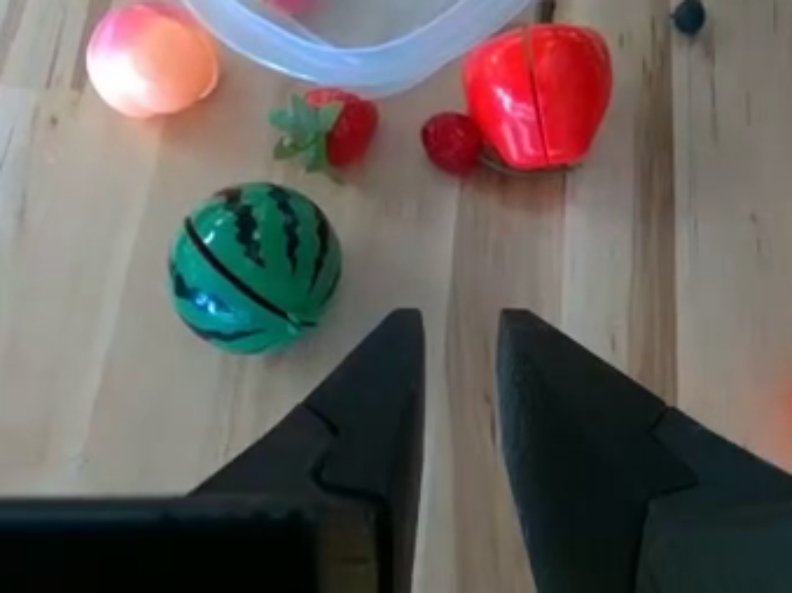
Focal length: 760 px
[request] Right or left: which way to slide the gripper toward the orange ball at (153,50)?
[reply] Left for the orange ball at (153,50).
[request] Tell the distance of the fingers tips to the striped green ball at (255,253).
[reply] 15.4 cm, roughly.
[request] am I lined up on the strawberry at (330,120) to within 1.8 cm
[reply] No.
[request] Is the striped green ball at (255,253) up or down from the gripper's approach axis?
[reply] Move down.
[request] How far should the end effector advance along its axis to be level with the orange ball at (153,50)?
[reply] Around 21.7 cm forward.
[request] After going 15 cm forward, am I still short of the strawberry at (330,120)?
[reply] Yes.
